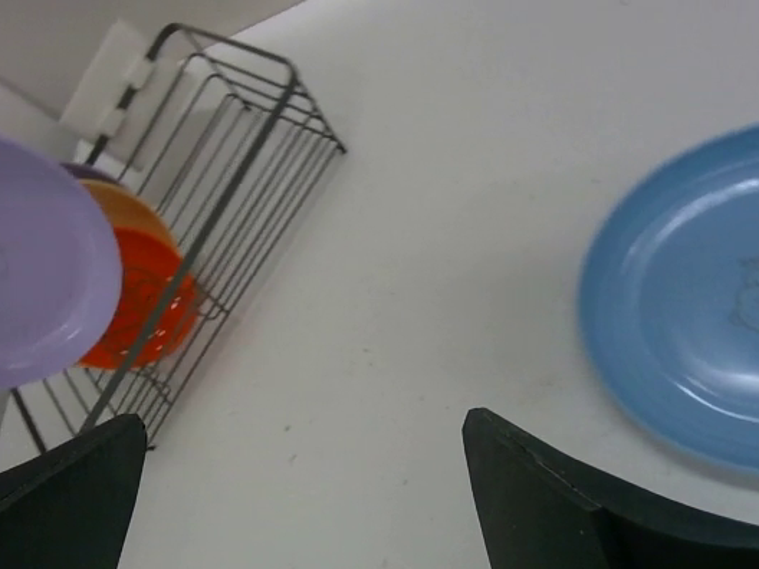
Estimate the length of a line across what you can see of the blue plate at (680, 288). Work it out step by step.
Actual size ≈ 16.9 cm
Edges: (679, 157), (679, 444)
Apparent size = 444 − 157 = 287 px
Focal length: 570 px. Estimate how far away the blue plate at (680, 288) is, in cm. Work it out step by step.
Distance from the camera = focal length × actual size ÷ apparent size = 570 × 16.9 ÷ 287 = 33.6 cm
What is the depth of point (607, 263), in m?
0.349
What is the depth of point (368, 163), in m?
0.513
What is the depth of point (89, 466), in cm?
11.4
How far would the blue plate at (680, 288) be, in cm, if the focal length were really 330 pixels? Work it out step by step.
Distance from the camera = focal length × actual size ÷ apparent size = 330 × 16.9 ÷ 287 = 19.4 cm
